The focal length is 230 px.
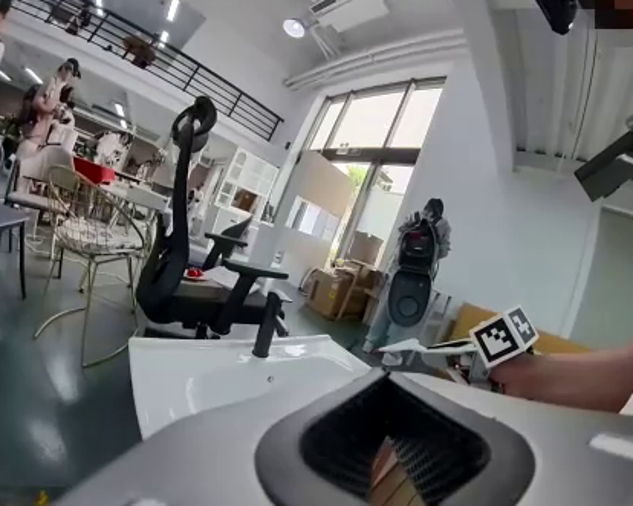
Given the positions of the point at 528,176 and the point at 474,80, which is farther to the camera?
the point at 474,80

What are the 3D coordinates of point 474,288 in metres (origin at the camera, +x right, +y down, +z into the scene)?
(1.755, 0.402, 2.163)

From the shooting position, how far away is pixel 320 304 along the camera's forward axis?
2.807 m

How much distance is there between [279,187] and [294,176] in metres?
2.398

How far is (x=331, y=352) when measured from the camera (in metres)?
0.738

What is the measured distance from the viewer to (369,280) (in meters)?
2.855

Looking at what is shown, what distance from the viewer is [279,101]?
594.4 cm

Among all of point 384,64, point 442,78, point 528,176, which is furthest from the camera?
point 384,64

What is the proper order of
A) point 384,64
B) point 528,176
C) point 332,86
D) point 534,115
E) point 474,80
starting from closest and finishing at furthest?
point 534,115, point 528,176, point 474,80, point 384,64, point 332,86

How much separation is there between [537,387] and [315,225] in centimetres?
349.7

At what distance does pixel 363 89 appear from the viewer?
482.2cm

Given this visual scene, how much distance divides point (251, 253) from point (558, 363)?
3.696 metres

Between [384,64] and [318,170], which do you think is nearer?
[318,170]

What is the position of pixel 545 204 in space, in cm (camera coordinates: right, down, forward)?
(248.4, -59.6, 173.1)

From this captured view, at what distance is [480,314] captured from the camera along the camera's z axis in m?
2.010

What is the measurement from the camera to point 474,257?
7.314ft

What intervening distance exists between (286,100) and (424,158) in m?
4.899

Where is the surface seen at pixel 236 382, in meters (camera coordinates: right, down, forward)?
(-0.185, 0.275, 0.471)

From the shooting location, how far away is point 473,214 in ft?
7.651

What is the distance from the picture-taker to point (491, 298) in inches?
78.91

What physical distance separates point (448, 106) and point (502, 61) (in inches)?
86.82

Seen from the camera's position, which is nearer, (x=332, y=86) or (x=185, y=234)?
(x=185, y=234)

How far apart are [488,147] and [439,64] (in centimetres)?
222.6
